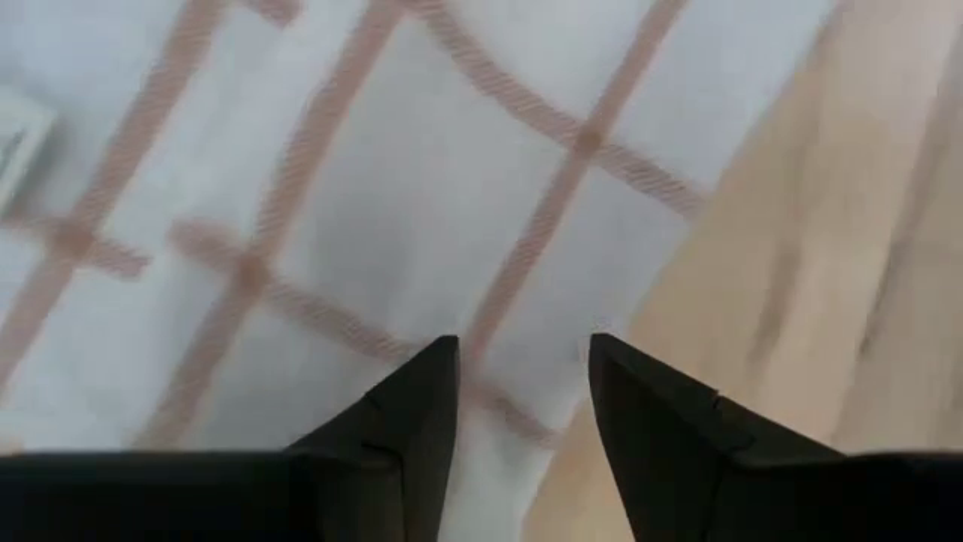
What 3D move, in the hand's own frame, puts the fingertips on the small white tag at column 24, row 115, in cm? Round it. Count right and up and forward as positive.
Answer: -10, 5, 1
